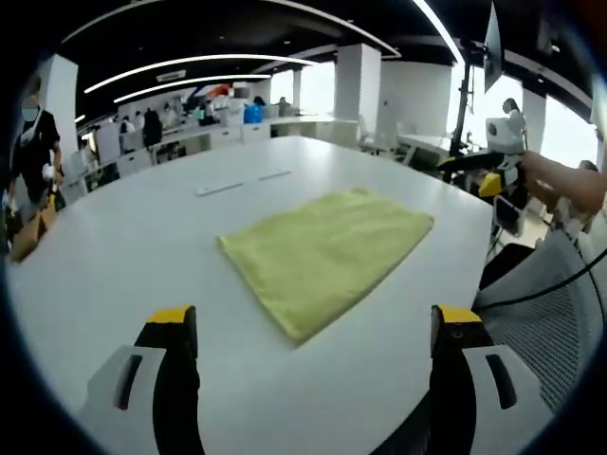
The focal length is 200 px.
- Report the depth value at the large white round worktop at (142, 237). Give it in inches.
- 12 in
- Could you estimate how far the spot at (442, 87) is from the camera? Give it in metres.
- 3.09 m
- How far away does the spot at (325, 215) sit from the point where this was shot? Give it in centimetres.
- 38 cm
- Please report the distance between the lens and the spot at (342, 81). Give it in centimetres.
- 379 cm
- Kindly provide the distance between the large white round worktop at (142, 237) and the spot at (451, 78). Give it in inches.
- 215 in
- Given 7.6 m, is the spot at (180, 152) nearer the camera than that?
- yes
